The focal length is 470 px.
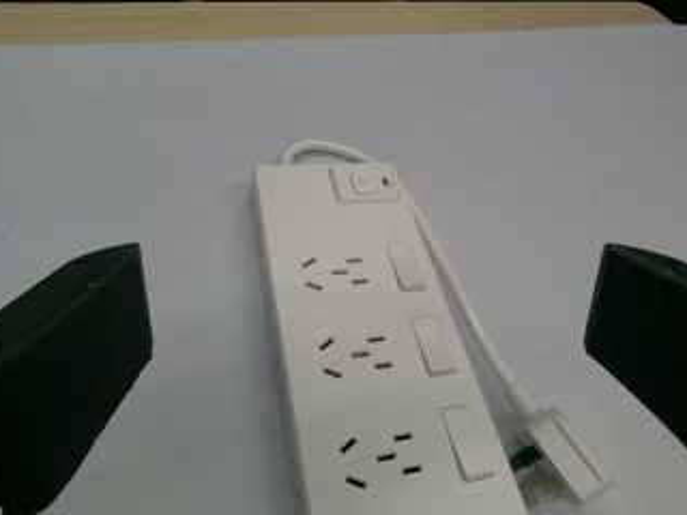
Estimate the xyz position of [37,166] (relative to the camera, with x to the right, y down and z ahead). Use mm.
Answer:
(-175, -52, 262)

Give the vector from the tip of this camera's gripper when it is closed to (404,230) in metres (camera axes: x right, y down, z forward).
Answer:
(0.025, -0.017, 0.144)

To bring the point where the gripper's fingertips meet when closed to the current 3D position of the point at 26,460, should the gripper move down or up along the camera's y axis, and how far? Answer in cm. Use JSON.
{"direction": "down", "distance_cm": 2.5}

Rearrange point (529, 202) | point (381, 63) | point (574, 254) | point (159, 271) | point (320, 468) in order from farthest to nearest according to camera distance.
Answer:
point (381, 63)
point (529, 202)
point (574, 254)
point (159, 271)
point (320, 468)

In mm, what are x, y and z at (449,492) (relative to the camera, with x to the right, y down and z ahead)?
(41, 90, 178)

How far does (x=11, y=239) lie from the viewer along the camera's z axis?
0.23 metres

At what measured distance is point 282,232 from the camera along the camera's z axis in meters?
0.24

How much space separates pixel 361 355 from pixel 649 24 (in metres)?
0.65

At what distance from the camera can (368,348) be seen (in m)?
0.21

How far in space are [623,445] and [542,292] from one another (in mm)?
89

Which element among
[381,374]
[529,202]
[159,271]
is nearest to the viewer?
[381,374]

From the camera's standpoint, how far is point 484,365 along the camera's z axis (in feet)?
0.79

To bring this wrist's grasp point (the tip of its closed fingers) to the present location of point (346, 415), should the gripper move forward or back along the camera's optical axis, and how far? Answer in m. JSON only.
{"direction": "forward", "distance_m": 0.077}

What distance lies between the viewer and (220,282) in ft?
0.79

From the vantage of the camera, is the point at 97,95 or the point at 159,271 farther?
the point at 97,95

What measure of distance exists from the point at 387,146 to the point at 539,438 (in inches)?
8.34

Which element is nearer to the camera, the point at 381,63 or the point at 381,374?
the point at 381,374

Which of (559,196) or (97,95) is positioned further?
(559,196)

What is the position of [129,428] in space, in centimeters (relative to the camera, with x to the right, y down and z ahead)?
(-9.0, 7.2, 19.3)

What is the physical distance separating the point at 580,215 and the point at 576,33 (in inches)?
11.43

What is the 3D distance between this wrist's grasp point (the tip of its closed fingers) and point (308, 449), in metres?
0.10

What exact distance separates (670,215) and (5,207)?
0.44m

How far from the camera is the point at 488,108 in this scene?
38.3cm

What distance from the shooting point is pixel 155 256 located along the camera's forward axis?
243 millimetres

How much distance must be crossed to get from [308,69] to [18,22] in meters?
0.24

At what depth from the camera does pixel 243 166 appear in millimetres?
294

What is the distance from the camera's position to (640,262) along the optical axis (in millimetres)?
83
